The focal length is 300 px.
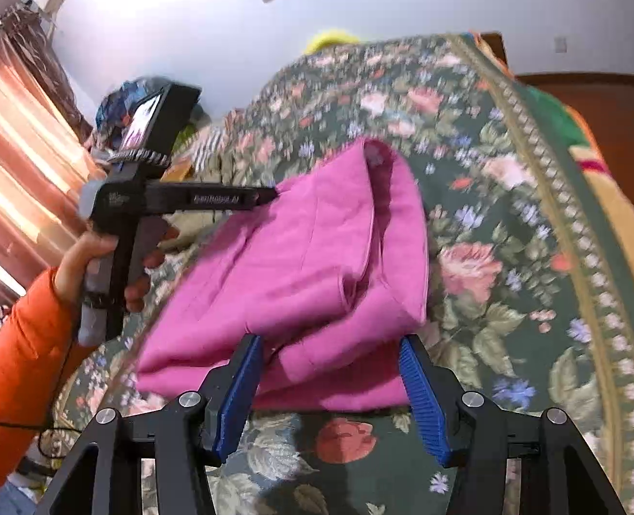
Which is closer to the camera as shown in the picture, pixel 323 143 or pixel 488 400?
pixel 488 400

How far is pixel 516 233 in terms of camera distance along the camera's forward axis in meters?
0.194

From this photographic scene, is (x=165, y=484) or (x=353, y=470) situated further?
(x=353, y=470)

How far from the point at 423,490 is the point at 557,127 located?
1.261 feet

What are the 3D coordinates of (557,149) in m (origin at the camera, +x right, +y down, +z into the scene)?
(0.260, -0.122, 0.231)

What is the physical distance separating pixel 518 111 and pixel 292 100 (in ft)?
1.608

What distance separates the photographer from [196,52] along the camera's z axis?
4.319ft

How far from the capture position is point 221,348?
129mm

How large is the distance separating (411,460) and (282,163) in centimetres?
39.3

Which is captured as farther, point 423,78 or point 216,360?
point 423,78

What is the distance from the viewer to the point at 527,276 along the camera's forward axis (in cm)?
17.5

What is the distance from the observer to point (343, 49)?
633 mm

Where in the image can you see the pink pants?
(299, 278)

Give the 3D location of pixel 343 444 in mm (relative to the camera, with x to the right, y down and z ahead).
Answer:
(12, 85, 117)

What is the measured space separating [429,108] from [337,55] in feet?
1.508

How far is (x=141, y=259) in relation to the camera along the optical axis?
21.3cm

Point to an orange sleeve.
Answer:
(3, 350)

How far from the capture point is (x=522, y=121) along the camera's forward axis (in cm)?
26.6

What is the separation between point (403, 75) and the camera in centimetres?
38.4
